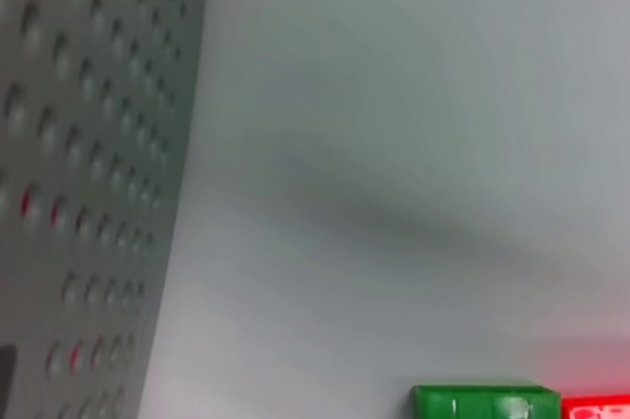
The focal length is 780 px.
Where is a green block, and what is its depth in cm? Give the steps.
Location: (456, 414)
Edges: (417, 417), (560, 417)
Size in the image = 560 - 417 = 143 px
Physical size ≈ 3.2 cm
Depth = focal length · physical size / size in the image = 780 · 3.2 / 143 = 17.5 cm
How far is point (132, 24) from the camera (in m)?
0.135
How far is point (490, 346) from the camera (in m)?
0.193
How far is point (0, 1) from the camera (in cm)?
8.6
